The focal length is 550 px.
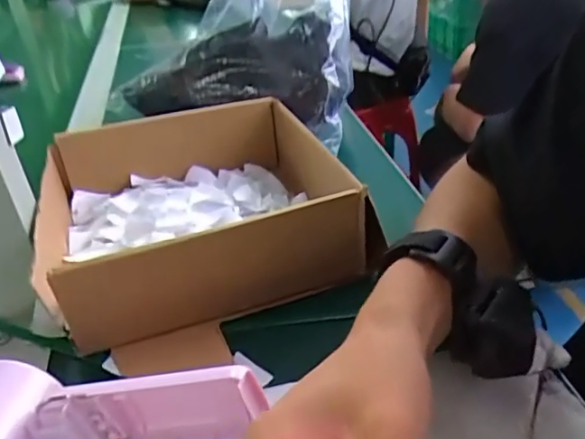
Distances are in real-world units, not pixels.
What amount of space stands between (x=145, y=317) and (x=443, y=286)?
18.5 centimetres

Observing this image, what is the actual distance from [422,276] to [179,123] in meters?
0.303

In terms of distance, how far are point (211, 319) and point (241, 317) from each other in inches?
0.78

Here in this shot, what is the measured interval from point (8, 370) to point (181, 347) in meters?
0.106

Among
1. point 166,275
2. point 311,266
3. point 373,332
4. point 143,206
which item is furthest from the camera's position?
point 143,206

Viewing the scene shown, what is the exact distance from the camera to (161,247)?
327mm

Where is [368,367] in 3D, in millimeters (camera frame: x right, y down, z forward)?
(31, 61, 226)

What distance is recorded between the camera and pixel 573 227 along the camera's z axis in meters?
0.276

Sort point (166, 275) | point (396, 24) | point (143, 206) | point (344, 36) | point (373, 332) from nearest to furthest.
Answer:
point (373, 332) → point (166, 275) → point (143, 206) → point (344, 36) → point (396, 24)

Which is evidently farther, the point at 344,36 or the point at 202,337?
the point at 344,36

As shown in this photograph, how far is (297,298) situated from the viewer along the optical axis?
1.282ft

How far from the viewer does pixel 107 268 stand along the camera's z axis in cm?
32.3

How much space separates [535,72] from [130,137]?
990 mm

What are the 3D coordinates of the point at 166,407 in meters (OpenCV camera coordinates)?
(-0.061, 0.092, 0.275)

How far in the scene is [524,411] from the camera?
291 millimetres

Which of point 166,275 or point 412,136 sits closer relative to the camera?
point 166,275

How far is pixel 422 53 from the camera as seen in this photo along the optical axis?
4.958 feet

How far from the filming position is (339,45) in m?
0.560

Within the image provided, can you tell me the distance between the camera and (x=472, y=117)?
1.272 m

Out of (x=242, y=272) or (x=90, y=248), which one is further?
(x=90, y=248)

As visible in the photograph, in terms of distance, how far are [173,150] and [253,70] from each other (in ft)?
0.358

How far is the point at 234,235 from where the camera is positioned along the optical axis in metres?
0.341

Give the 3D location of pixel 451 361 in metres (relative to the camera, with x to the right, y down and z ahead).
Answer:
(0.092, 0.082, 0.313)
